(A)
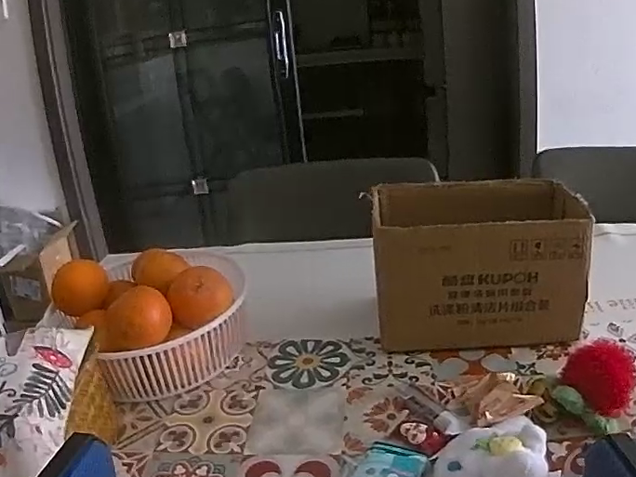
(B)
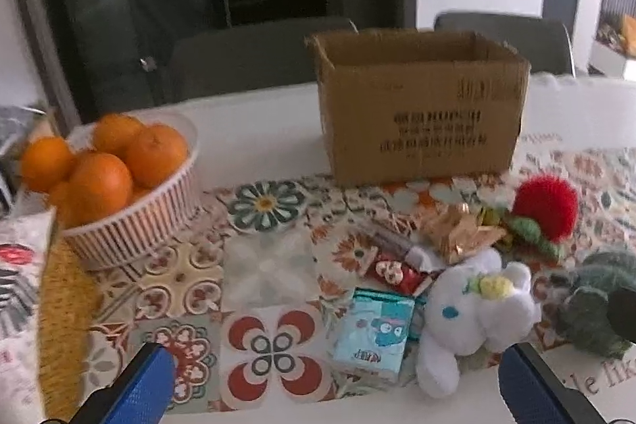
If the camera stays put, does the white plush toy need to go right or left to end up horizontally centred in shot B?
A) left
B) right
A) left
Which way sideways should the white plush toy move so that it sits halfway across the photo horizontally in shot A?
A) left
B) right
A) left
